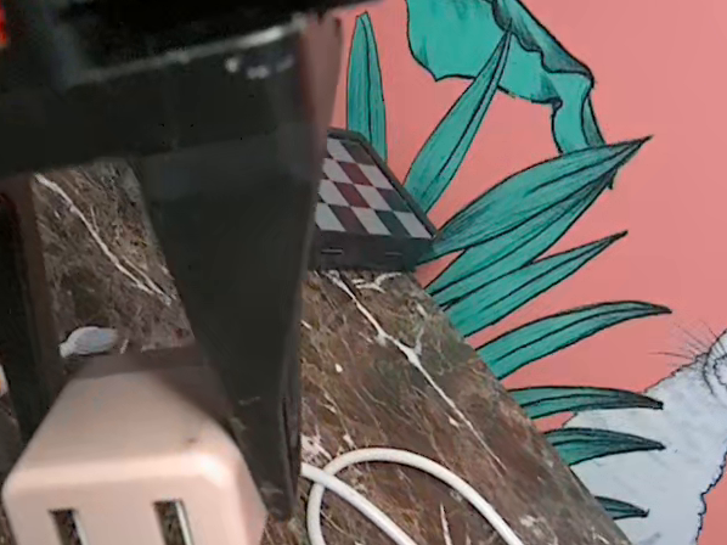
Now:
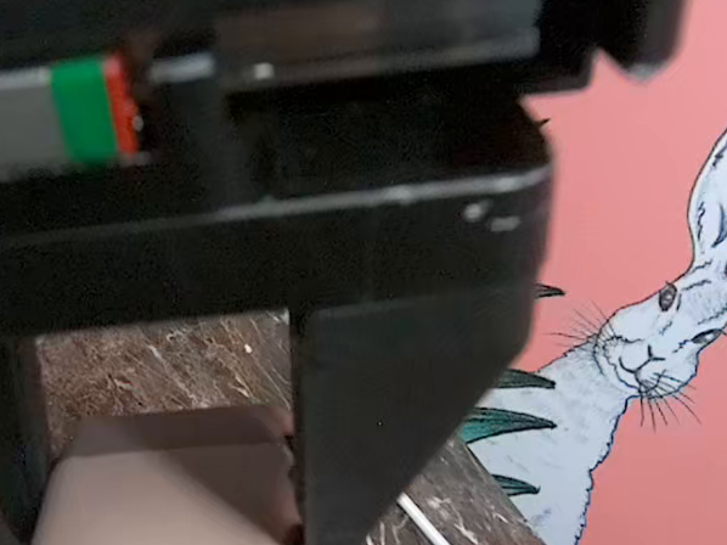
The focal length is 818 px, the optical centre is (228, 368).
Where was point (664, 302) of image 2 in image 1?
out of view
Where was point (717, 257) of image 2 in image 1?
out of view
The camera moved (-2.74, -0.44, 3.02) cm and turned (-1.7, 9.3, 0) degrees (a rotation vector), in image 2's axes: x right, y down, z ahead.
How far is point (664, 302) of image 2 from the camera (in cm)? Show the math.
In image 1: out of view, so can't triangulate
Depth by eye: about 56.9 cm
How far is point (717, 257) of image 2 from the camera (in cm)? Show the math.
In image 1: out of view, so can't triangulate
Depth by eye: about 54.8 cm
